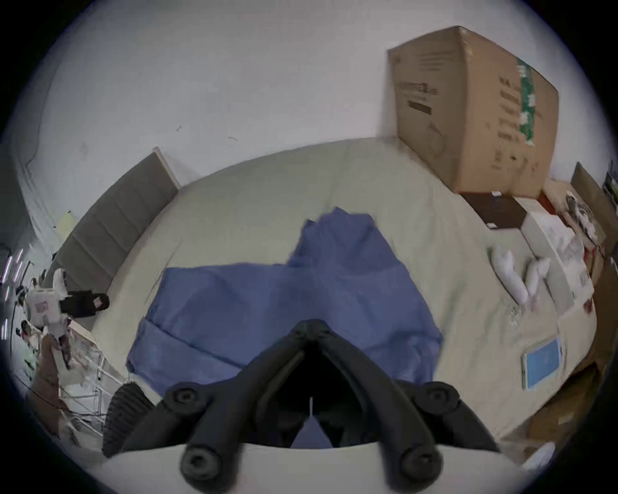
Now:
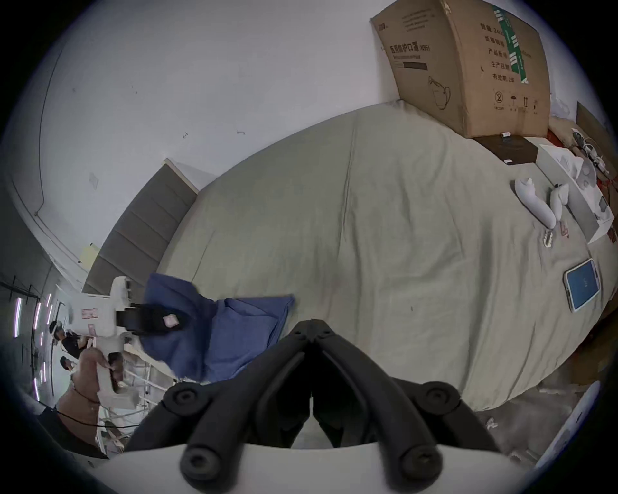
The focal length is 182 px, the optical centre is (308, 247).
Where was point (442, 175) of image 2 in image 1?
[419, 228]
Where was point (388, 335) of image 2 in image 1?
hidden
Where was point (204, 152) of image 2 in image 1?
[194, 149]
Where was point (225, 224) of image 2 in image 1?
[196, 233]
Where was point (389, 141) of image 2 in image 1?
[375, 181]
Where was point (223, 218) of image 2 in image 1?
[195, 225]
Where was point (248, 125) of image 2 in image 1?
[242, 132]
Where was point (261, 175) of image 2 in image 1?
[242, 188]
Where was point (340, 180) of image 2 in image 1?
[316, 214]
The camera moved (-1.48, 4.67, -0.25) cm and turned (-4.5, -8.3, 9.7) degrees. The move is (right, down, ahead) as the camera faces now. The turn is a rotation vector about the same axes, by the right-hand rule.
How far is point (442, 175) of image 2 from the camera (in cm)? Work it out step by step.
In image 1: (419, 228)
Lens distortion: too large to triangulate
Depth: about 31.6 cm
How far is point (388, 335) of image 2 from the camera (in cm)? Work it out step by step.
In image 1: hidden, so can't triangulate
Depth: about 21.3 cm
